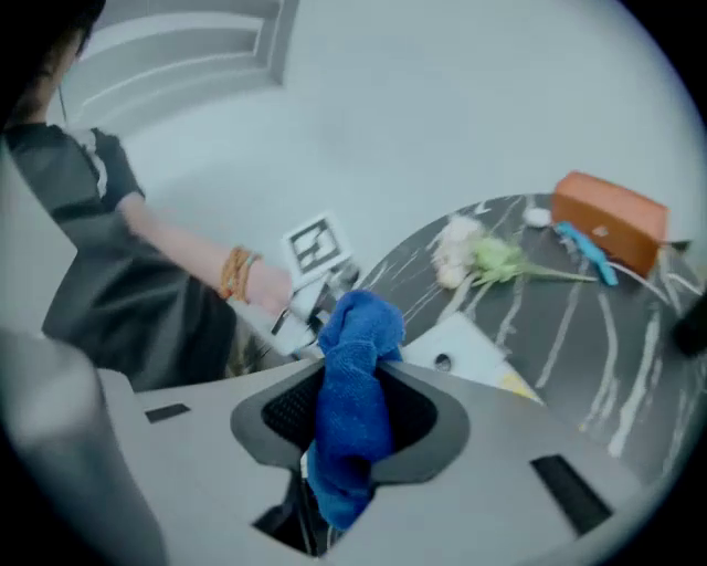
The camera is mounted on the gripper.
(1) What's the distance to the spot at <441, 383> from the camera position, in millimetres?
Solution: Approximately 63 mm.
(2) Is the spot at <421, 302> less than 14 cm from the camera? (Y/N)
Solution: N.
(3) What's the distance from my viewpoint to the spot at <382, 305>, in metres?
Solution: Approximately 0.10 m.
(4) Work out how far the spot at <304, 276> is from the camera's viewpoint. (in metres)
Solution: Approximately 0.17 m.
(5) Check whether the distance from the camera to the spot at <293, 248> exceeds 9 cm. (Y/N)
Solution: Y.
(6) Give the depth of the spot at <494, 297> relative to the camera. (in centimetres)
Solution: Approximately 23 cm.
